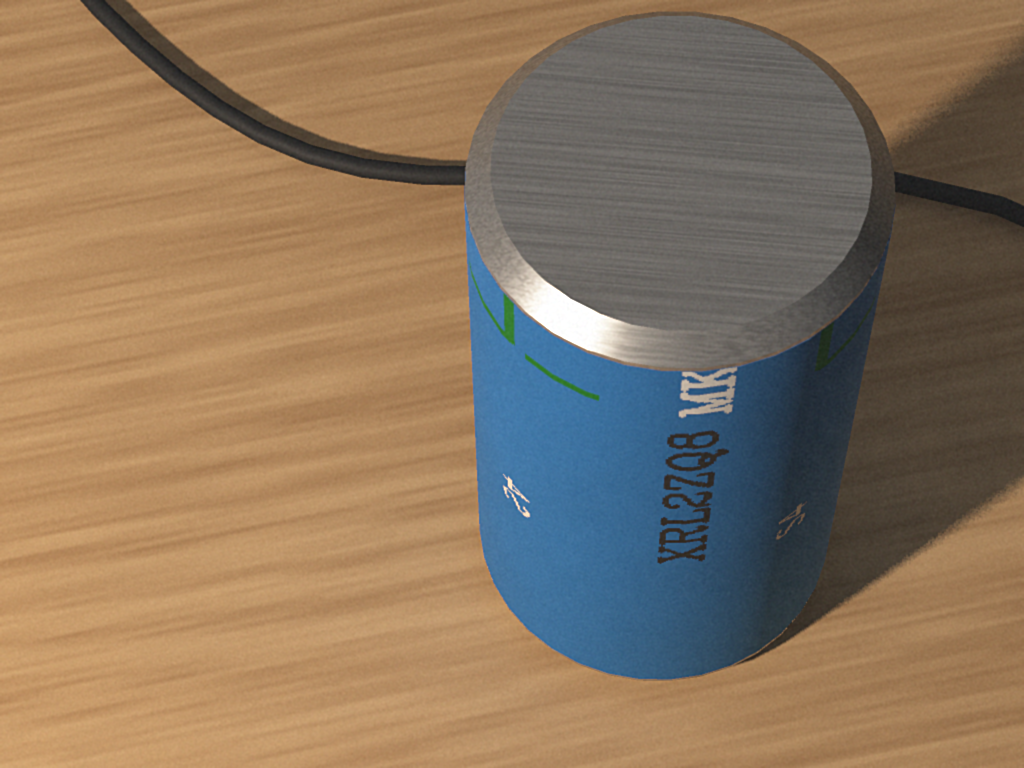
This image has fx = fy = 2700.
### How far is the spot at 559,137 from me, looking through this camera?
roughly 41.4 cm

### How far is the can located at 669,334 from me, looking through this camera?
roughly 39.6 cm

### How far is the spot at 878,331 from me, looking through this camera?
roughly 53.8 cm

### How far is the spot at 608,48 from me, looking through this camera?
roughly 42.2 cm

